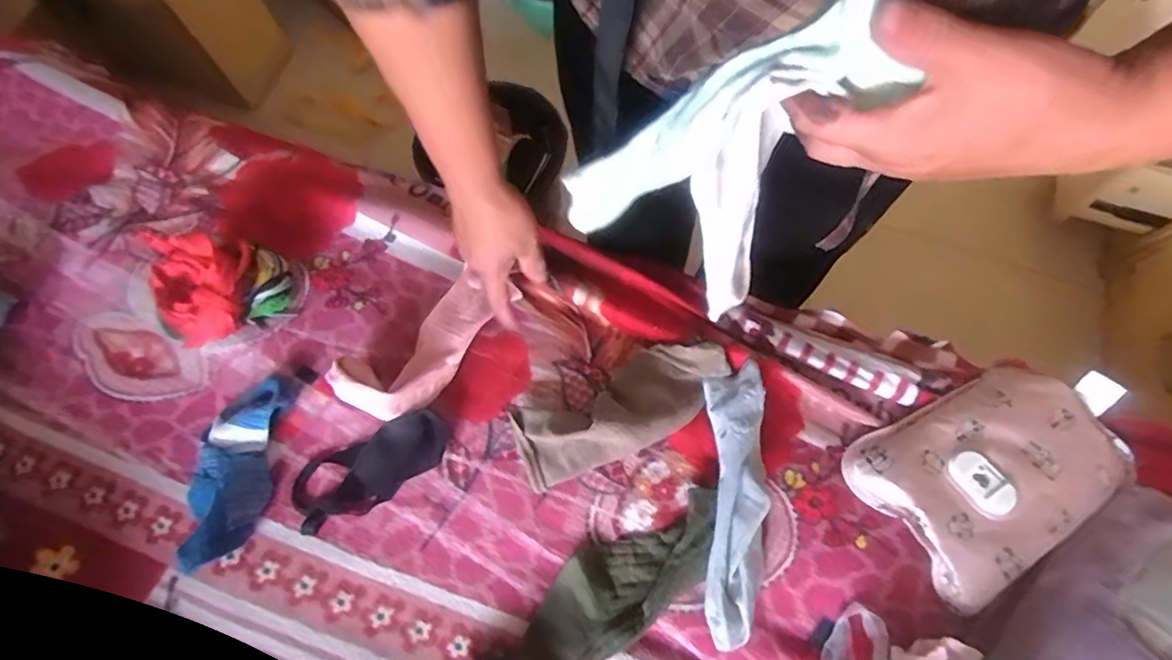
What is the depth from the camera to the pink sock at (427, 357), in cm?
53.4
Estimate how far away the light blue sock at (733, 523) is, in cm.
50.6
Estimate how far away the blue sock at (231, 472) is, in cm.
49.8
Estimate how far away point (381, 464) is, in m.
0.495
